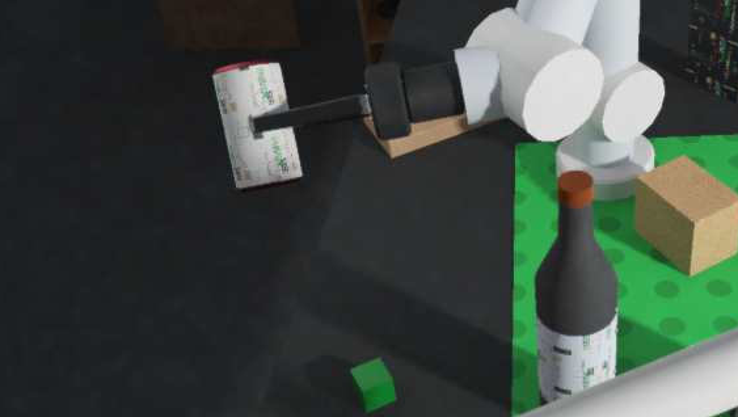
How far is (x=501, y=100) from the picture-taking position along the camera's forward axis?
3.185 feet

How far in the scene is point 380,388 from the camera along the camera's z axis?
106.3 centimetres

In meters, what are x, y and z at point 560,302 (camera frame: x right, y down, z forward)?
(0.171, 0.083, 0.896)

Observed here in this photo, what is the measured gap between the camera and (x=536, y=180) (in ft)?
4.377

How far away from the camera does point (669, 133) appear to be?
137.5 centimetres

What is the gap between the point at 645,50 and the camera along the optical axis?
154.0cm

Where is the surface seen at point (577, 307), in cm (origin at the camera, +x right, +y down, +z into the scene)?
(18.5, 8.8, 89.2)

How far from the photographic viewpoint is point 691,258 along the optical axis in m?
1.140

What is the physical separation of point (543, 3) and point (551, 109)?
106 millimetres

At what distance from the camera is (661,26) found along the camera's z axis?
5.202ft

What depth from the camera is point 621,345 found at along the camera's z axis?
3.590 feet

